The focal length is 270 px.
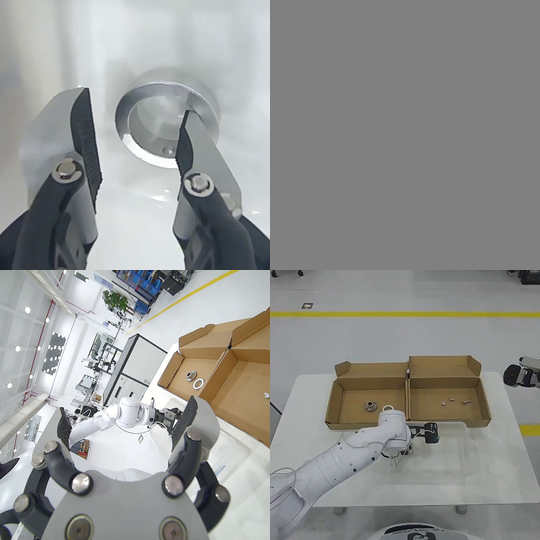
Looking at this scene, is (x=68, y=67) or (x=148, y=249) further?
(x=148, y=249)

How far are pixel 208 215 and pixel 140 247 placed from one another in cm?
15.4

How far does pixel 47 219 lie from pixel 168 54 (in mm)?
85

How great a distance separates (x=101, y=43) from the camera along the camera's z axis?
12.7 cm

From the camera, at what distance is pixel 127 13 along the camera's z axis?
11.6 cm

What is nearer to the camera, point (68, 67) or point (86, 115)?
point (86, 115)

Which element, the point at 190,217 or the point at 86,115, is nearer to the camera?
the point at 190,217

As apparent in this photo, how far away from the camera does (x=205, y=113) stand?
12.8cm

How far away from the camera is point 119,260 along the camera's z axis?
0.241 metres

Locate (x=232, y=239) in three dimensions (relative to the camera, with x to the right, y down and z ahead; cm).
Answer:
(2.7, 2.9, 7.5)

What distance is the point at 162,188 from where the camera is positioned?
17.4 cm

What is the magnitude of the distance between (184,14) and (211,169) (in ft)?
0.210

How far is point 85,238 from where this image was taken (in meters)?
0.096

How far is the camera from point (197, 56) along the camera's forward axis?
0.391 feet

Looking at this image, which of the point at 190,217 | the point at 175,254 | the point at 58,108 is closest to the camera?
the point at 190,217

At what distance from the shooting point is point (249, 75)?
4.65 inches

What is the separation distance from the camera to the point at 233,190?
0.093 meters

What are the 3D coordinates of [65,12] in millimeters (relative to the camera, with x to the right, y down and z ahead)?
(-33, -57, 122)

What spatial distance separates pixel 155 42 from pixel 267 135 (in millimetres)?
71

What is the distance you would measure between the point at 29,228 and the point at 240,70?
10.2cm

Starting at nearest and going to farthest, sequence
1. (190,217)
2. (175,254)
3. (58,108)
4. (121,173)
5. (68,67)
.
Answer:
(190,217) → (58,108) → (68,67) → (121,173) → (175,254)

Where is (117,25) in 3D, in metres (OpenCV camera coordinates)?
(-0.008, -0.050, 0.120)

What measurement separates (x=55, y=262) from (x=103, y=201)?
0.423 ft
